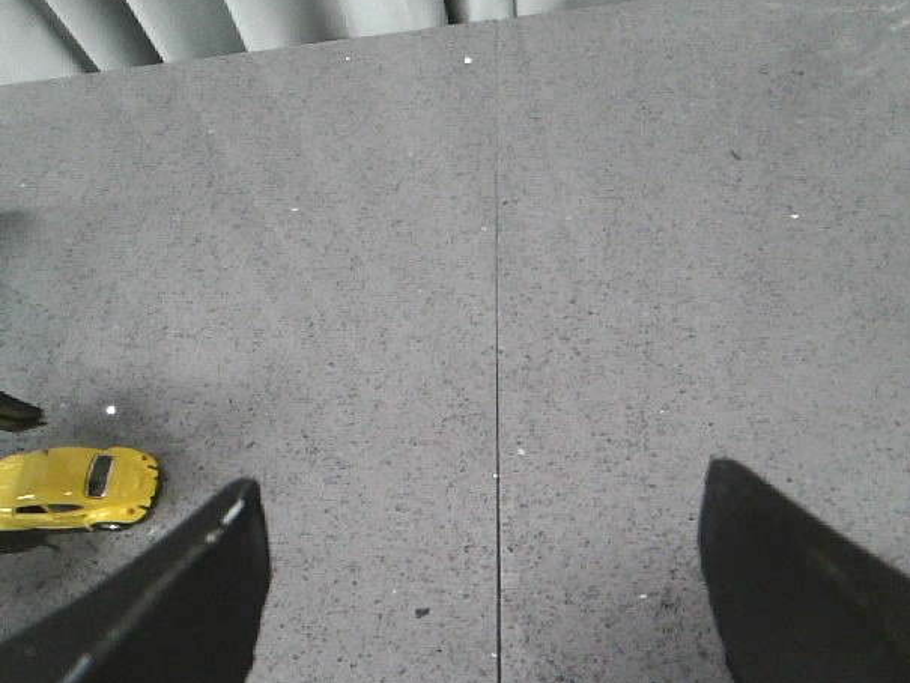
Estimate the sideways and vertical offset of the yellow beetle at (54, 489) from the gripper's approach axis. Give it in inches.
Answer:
9.4 in to the left / 6.4 in down.
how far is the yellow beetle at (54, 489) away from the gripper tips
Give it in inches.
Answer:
About 15.2 in.
